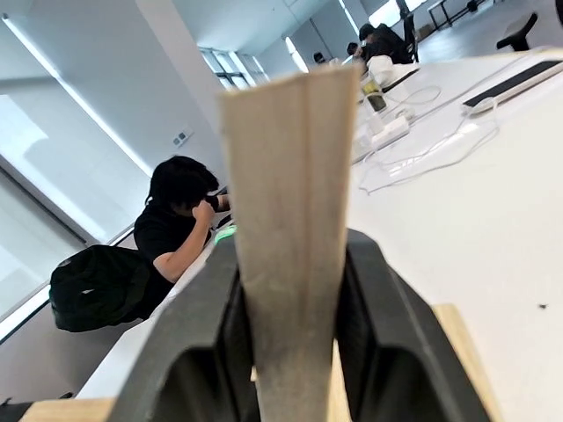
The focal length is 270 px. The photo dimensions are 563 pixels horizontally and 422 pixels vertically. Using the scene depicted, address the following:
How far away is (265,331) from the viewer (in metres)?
0.07

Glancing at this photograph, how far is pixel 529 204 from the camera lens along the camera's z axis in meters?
0.25

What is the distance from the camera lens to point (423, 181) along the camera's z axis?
1.316 feet

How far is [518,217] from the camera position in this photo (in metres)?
0.25

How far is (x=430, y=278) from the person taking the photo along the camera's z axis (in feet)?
0.84

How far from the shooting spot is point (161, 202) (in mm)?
1119

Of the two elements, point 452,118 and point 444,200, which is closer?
point 444,200

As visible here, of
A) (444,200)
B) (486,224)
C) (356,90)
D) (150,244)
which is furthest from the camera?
(150,244)

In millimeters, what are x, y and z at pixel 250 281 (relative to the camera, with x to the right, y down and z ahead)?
(-8, 13, 64)

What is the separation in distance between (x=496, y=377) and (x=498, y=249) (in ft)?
0.38

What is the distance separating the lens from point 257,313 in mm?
67

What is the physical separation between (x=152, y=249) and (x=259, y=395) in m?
1.10

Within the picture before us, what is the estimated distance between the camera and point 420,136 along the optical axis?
539 mm

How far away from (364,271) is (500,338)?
0.19 m

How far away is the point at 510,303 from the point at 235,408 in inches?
8.73

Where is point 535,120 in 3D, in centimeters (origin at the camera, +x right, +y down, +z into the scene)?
(32.4, -13.8, 34.3)

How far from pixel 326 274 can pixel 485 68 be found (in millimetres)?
796

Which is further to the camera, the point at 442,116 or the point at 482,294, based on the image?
the point at 442,116

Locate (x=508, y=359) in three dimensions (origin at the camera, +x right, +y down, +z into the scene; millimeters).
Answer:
(143, 86, 170)

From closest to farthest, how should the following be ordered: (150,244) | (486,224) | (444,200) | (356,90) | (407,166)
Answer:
(356,90), (486,224), (444,200), (407,166), (150,244)

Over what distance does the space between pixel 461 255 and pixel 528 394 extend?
0.13m

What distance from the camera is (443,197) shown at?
0.34 metres

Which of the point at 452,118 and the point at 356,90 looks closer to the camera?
the point at 356,90
